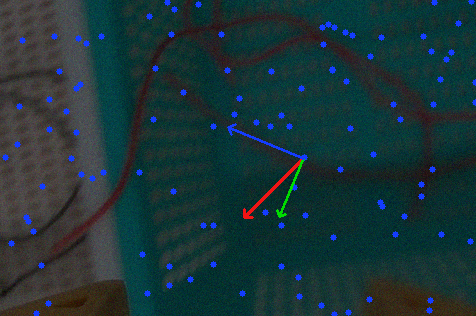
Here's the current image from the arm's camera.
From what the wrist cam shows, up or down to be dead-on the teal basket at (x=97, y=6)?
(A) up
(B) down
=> (A)
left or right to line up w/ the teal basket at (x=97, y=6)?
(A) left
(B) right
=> (A)
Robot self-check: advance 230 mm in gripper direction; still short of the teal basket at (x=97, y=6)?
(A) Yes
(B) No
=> (B)
